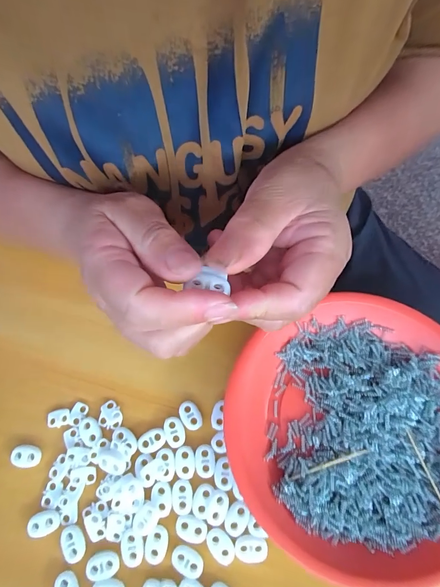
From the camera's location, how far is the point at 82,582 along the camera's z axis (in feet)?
0.645

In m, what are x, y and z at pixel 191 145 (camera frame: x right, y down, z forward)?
(-0.019, -0.091, 0.205)

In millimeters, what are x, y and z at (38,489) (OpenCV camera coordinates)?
(-137, 149, 218)

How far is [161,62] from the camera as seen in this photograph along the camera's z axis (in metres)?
0.181

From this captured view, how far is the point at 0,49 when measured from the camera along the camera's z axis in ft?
0.516

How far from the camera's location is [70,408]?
24.0 cm

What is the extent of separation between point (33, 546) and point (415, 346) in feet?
1.064

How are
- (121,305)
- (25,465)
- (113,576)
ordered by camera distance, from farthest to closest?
(25,465) > (113,576) > (121,305)

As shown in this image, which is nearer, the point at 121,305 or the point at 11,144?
the point at 121,305

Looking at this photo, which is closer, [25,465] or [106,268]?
[106,268]

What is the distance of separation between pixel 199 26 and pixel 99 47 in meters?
0.054

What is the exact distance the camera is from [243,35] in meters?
0.160

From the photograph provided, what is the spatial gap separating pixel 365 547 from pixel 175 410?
0.157 metres

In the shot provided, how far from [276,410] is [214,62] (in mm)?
232

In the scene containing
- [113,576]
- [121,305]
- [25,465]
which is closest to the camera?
[121,305]

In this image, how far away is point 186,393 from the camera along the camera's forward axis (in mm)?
250

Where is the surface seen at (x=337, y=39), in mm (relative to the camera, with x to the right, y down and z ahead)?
(61, -134, 185)

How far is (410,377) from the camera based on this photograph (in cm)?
25.2

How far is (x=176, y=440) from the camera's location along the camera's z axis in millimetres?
234

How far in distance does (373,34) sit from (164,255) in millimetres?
169

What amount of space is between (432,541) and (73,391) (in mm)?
275

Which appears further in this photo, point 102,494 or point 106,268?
point 102,494

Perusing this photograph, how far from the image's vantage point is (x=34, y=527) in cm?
20.4
